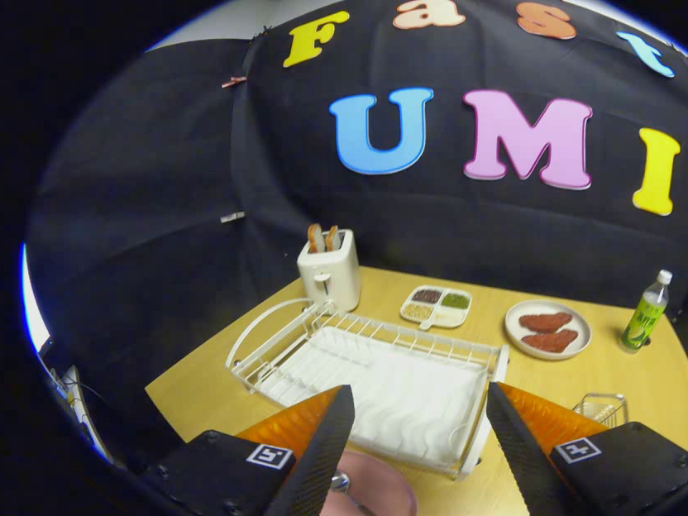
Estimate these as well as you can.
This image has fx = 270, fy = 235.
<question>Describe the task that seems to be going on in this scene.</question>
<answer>A gripper seems to be about to handle the tableware in front of it, perhaps to place it in the dish rack.</answer>
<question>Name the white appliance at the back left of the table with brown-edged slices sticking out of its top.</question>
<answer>A toaster</answer>
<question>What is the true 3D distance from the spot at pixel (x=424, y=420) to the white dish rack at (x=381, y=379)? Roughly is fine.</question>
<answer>Approx. 12 cm.</answer>
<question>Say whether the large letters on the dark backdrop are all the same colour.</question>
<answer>No, the letters come in several different colours.</answer>
